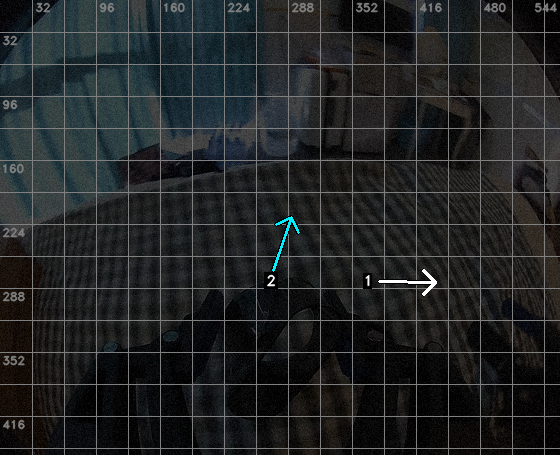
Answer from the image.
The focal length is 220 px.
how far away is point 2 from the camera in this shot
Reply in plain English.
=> Somewhere near 0.207 meters.
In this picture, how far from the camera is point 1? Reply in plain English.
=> 0.161 meters, roughly.
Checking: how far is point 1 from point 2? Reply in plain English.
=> Approximately 0.160 meters.
